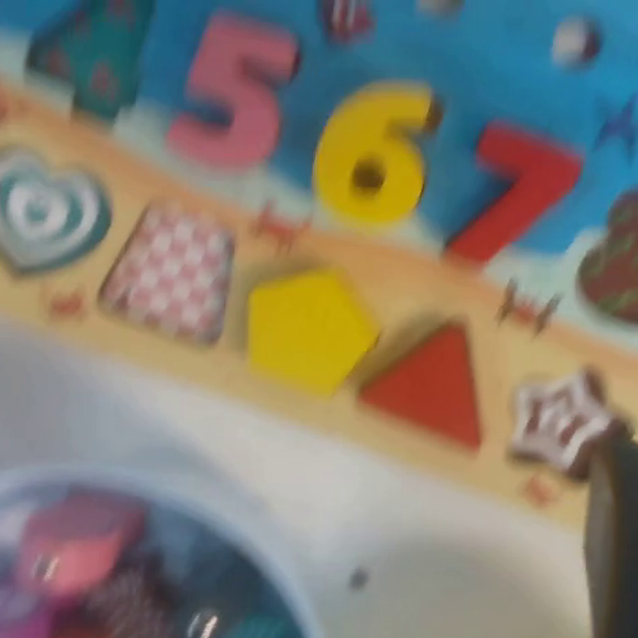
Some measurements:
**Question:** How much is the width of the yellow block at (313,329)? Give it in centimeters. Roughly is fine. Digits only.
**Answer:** 3

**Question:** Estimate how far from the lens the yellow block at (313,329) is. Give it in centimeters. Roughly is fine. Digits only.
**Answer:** 23

